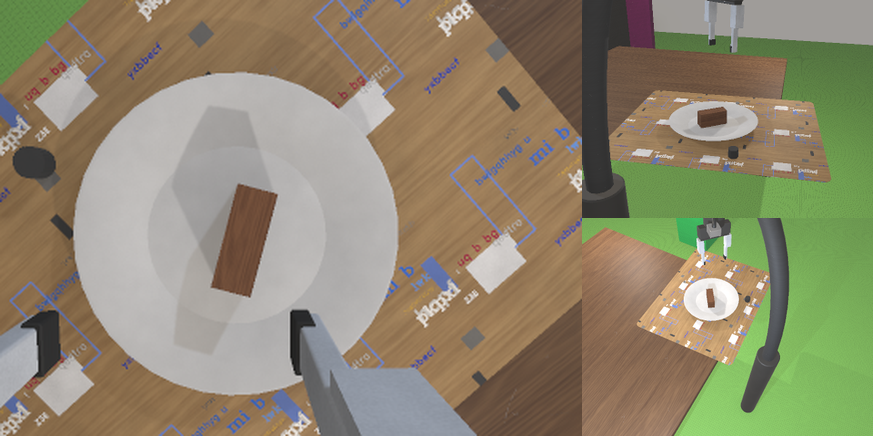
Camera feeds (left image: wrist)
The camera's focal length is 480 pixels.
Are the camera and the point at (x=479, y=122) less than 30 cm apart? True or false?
False

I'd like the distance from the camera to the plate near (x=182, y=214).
36.3 cm

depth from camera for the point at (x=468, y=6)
38.1 cm

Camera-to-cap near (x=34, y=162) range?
33.2 cm

